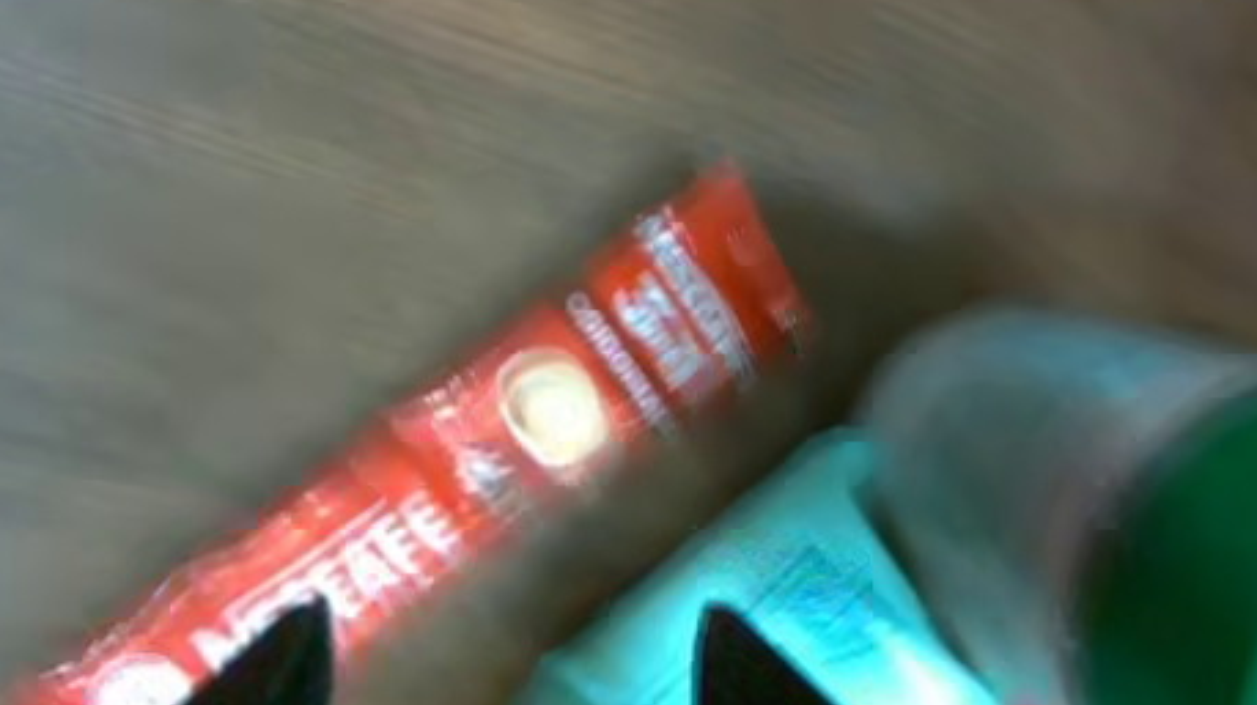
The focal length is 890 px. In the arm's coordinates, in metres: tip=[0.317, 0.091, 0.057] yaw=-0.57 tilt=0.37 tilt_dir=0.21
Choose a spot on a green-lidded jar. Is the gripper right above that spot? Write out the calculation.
Green-lidded jar: at (1140, 481)
Where the gripper would land: (414, 451)
Gap right in the picture ≈ 0.092 m
Gap up in the picture ≈ 0.008 m, ignoring height (the point only appears below the landing spot because of the viewpoint)
Picture right, in the arm's axes = (cos(yaw), sin(yaw)) = (cos(-0.57), sin(-0.57)) = (0.842, -0.540)
Picture up, in the arm's axes = (-sin(yaw), cos(yaw)) = (0.540, 0.842)
Move = gap right × picture right + gap up × picture up = 0.092 × (0.842, -0.540) + 0.008 × (0.540, 0.842) = (0.082, -0.043) m
Target = tip + move = (0.317, 0.091) + (0.082, -0.043) = (0.399, 0.048) m
Length of the move = √(0.082² + (-0.043)²) = 0.093 m
Lined up (within 0.02 m)? 0.093 ≥ 0.02, so no
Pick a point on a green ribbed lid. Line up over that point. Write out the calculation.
Green ribbed lid: at (1239, 662)
Where the gripper would land: (414, 451)
Gap right in the picture ≈ 0.088 m
Gap up in the picture ≈ -0.008 m
Picture right, in the arm's axes = (cos(yaw), sin(yaw)) = (cos(-0.57), sin(-0.57)) = (0.842, -0.540)
Picture up, in the arm's axes = (-sin(yaw), cos(yaw)) = (0.540, 0.842)
Move = gap right × picture right + gap up × picture up = 0.088 × (0.842, -0.540) + (-0.008) × (0.540, 0.842) = (0.070, -0.054) m
Target = tip + move = (0.317, 0.091) + (0.070, -0.054) = (0.387, 0.037) m
Length of the move = √(0.070² + (-0.054)²) = 0.088 m
Lined up already (within 0.02 m)? 0.088 ≥ 0.02, so no
